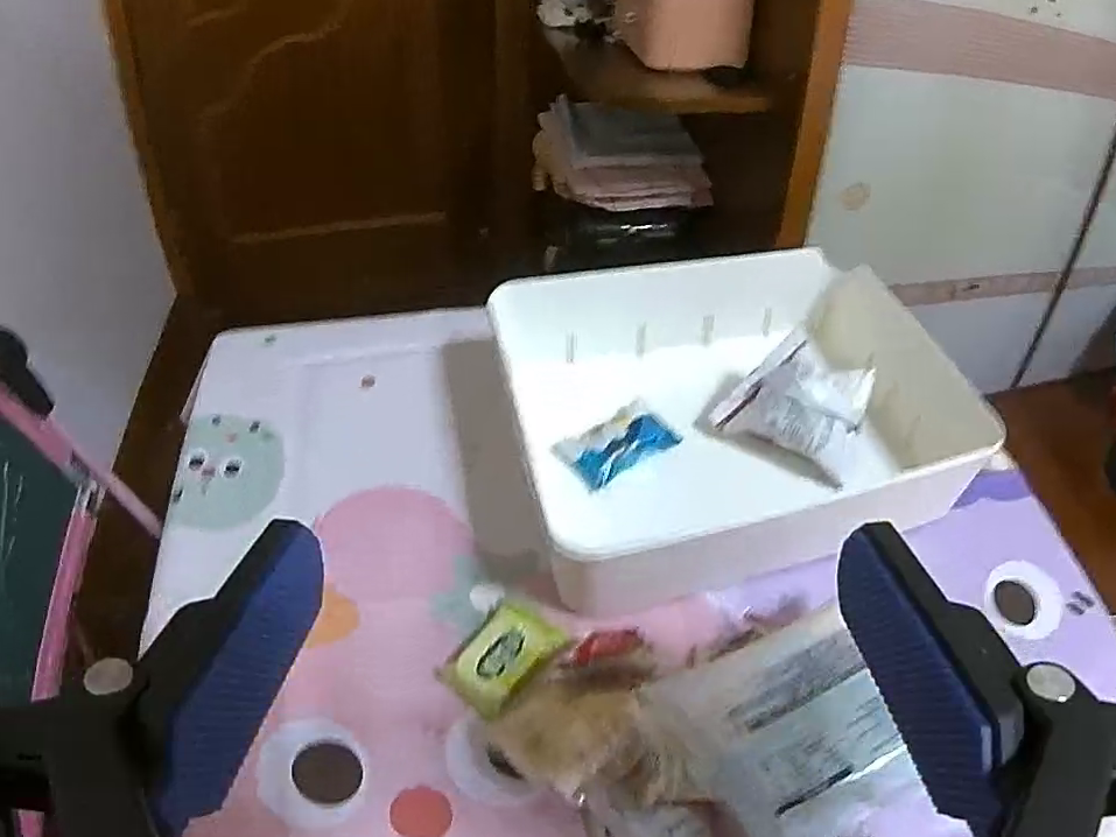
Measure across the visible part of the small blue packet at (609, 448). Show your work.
True span ≈ 7.8 cm
Opposite edges: (572, 470), (662, 417)
Span in pixels = sqrt((662 - 572)^2 + (470 - 417)^2) = 104 px
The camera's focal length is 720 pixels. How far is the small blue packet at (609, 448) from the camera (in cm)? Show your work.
Distance = focal length * true span / span in pixels = 720 * 7.8 / 104 = 54.0 cm
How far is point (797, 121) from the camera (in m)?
0.984
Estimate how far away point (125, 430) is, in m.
1.282
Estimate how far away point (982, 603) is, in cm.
41.1
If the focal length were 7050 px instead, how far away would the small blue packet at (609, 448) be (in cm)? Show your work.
Distance = focal length * true span / span in pixels = 7050 * 7.8 / 104 = 528.8 cm
